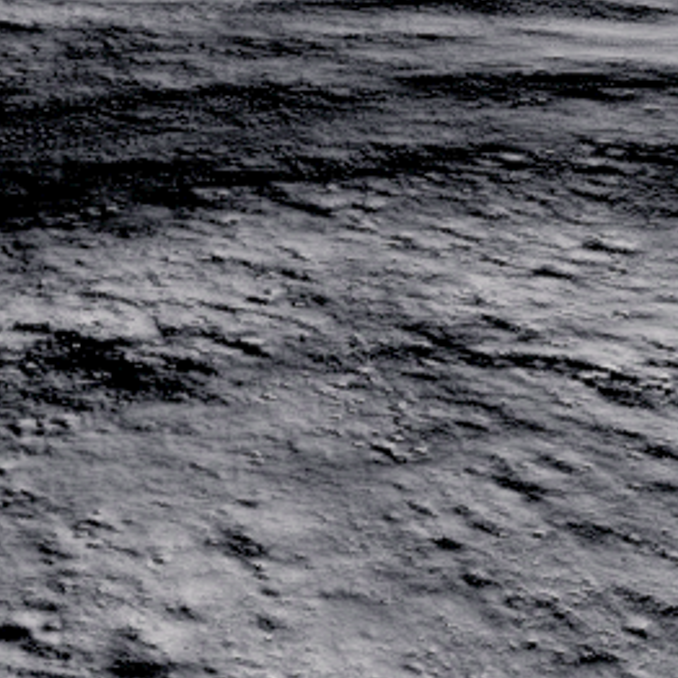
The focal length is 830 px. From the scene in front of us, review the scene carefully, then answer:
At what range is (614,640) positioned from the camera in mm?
10177

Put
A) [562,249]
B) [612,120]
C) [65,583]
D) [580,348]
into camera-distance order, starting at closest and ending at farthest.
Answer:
[65,583], [580,348], [562,249], [612,120]

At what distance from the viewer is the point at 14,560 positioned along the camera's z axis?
13339 mm

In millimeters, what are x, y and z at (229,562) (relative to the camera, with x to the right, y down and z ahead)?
(-1737, 3531, 12680)

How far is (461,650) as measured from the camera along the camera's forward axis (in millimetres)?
10218

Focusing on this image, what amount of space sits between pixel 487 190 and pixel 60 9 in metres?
64.1

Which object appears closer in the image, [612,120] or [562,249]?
[562,249]

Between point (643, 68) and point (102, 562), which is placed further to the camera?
point (643, 68)

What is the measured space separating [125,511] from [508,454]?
23.1 feet

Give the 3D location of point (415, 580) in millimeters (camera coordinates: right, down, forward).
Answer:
(1129, 3585, 11792)

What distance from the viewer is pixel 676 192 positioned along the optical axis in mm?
32108

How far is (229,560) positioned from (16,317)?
51.9ft

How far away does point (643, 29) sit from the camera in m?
76.9

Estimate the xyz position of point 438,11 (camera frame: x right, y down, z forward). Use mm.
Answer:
(9325, -28687, 83909)

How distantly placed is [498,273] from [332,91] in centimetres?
3003

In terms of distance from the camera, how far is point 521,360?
63.3ft

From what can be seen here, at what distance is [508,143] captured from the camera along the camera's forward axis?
132 ft

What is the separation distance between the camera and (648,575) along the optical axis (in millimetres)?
11456

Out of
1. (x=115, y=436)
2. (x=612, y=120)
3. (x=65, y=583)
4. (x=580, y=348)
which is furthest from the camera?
(x=612, y=120)

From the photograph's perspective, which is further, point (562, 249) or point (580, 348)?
point (562, 249)

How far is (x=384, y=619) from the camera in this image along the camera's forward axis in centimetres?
1098

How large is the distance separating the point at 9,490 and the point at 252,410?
5.12m

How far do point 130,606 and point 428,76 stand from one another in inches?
1894
